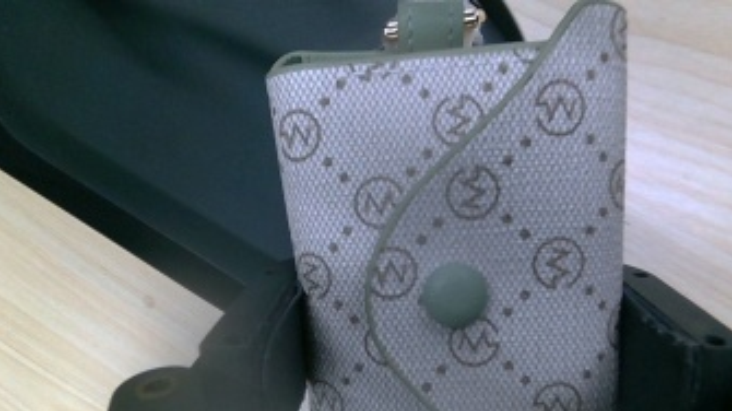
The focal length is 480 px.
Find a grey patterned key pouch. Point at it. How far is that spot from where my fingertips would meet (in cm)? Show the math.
Where the fingertips would meet: at (445, 289), depth ≈ 11.2 cm
Grey patterned key pouch: at (451, 145), depth ≈ 7.0 cm
Ahead = object depth − fingertip depth = 7.0 − 11.2 = -4.2 cm
Right of the fingertips ≈ -0.2 cm
Down from the fingertips ≈ -2.4 cm
Distance = √(ahead² + right² + down²) = √((-4.2)² + (-0.2)² + (-2.4)²) = 4.8 cm
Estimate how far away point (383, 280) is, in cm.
7.4
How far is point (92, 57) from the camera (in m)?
0.220
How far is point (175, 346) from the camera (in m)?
0.224
